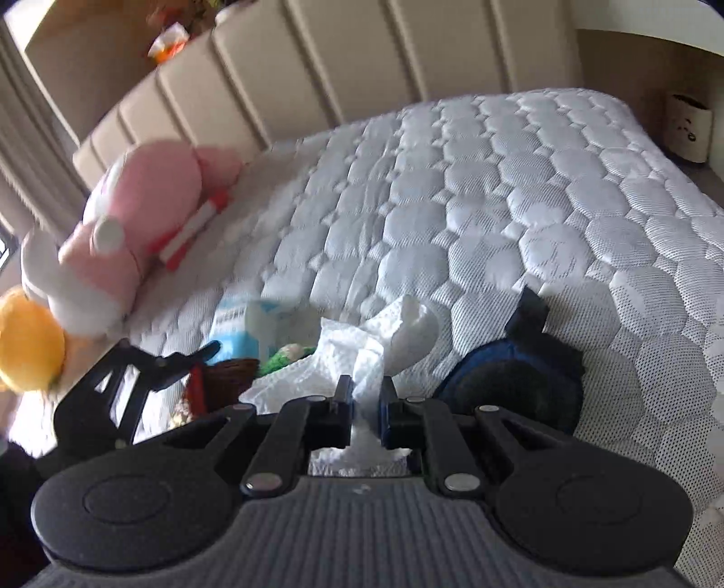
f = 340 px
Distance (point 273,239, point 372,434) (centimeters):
36
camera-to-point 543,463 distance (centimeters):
6
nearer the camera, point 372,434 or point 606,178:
point 372,434
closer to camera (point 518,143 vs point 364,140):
point 518,143
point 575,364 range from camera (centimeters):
19
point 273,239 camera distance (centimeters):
43
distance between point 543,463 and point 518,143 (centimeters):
45
